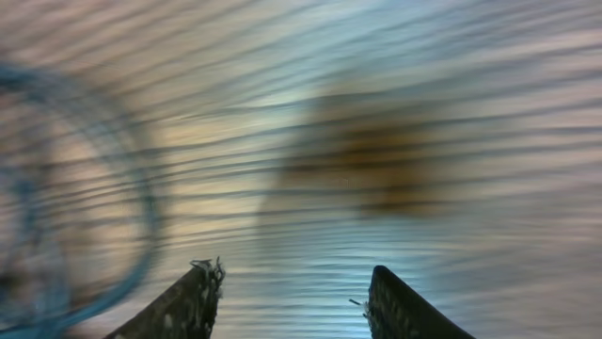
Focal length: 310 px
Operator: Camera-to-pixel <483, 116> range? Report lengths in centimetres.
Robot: 10.5 cm
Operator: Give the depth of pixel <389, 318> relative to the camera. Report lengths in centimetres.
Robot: 7.6 cm
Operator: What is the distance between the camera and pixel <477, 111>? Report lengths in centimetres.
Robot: 10.5 cm
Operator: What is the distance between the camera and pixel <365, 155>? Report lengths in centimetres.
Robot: 11.7 cm
